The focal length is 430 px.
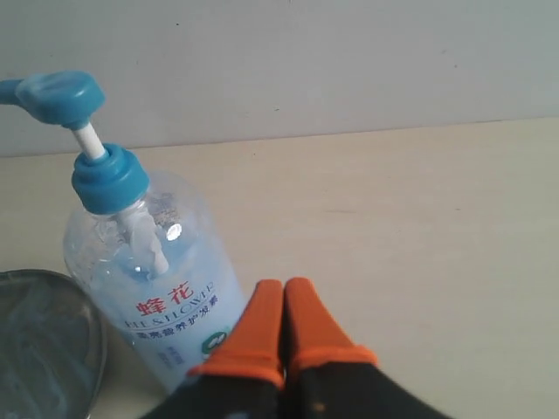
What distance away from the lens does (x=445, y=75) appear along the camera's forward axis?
19.66 inches

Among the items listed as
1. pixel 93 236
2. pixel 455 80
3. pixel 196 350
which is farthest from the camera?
pixel 455 80

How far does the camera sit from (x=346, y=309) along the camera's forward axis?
15.01 inches

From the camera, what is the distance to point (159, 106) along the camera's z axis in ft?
1.86

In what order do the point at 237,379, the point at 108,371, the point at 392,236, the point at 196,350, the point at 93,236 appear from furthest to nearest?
the point at 392,236 > the point at 108,371 > the point at 196,350 > the point at 93,236 > the point at 237,379

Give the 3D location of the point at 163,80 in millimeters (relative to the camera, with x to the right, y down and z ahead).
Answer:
(-142, -139, 537)

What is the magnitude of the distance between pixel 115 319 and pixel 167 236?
0.204 ft

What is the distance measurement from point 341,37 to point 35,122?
43.2 cm

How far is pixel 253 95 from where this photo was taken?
54.1 centimetres

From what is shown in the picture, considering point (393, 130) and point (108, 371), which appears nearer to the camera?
point (108, 371)

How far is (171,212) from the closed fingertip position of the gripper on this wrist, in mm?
141

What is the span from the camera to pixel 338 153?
21.29 inches

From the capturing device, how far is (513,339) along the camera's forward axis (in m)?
0.34

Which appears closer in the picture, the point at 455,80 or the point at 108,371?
the point at 108,371

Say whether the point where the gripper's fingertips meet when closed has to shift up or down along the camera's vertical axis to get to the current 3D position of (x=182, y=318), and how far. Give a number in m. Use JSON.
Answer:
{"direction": "down", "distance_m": 0.041}

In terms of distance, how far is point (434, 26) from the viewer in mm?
460

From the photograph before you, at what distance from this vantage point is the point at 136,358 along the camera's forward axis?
0.38m

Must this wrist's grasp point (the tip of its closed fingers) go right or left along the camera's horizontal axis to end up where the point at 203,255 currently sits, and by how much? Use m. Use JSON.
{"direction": "left", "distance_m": 0.046}

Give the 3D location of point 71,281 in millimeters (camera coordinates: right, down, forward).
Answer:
(-207, 89, 434)

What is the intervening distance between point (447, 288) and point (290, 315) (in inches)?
12.81

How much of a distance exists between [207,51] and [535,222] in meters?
0.39

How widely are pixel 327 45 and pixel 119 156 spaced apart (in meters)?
0.33

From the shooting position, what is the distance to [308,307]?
0.10 meters

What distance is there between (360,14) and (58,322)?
17.08 inches

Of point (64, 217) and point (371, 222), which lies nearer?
point (371, 222)

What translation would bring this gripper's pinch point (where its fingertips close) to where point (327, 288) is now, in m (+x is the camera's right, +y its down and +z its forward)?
(0.045, 0.056, 0.280)

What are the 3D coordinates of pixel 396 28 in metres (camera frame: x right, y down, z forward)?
(0.126, -0.176, 0.465)
